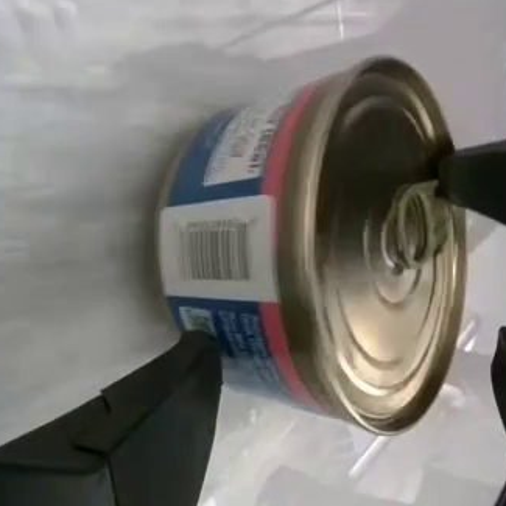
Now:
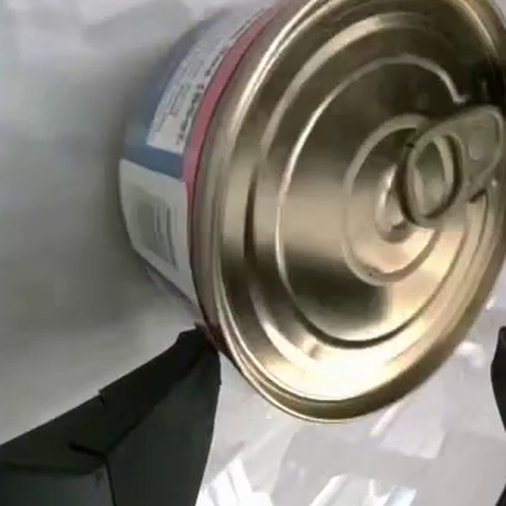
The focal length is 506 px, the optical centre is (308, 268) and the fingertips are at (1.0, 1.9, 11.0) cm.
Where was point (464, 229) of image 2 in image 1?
[433, 277]
